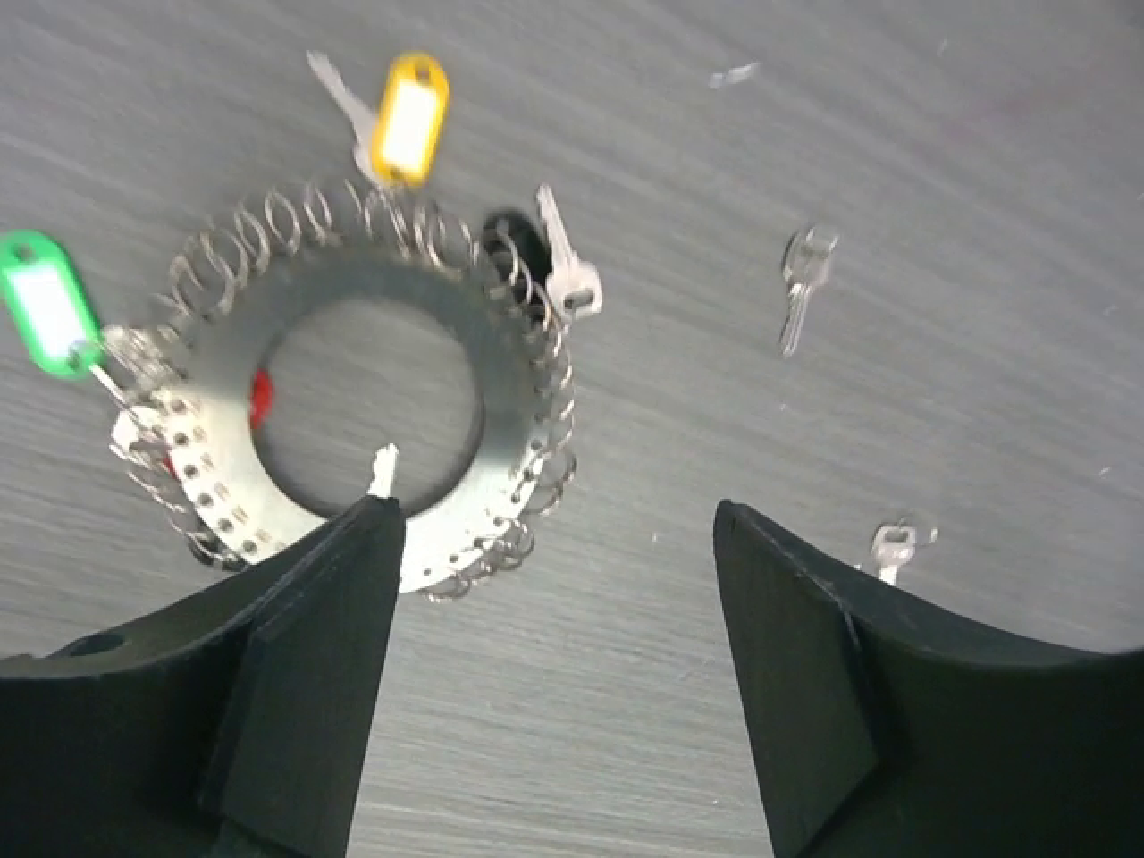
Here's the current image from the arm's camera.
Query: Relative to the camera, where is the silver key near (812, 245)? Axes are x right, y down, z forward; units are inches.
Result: (4.3, -3.3, 12.5)
